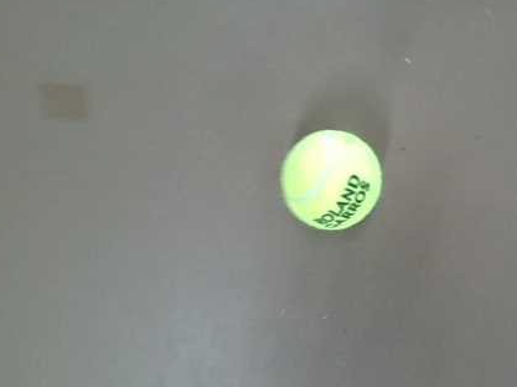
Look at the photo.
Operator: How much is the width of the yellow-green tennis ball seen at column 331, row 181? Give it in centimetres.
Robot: ~6.5 cm
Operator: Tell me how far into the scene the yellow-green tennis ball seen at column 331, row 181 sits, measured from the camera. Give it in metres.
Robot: ~0.289 m
